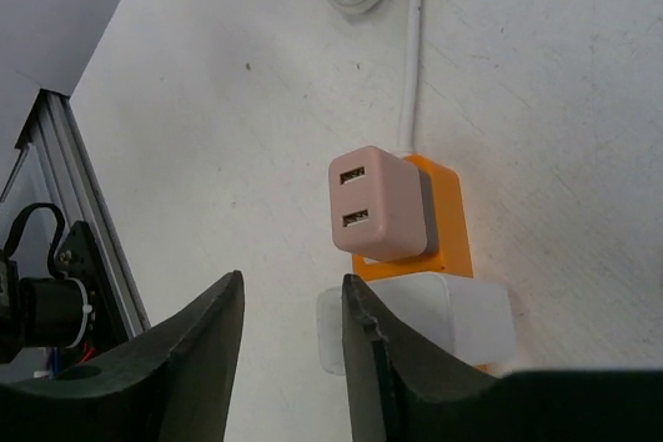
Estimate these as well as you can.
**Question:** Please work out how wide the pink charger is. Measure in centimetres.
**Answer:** 4.1 cm

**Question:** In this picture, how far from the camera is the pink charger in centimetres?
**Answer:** 18.8 cm

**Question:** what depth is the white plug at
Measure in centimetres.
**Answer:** 15.6 cm

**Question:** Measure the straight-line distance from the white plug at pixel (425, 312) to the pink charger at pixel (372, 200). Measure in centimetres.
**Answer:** 5.1 cm

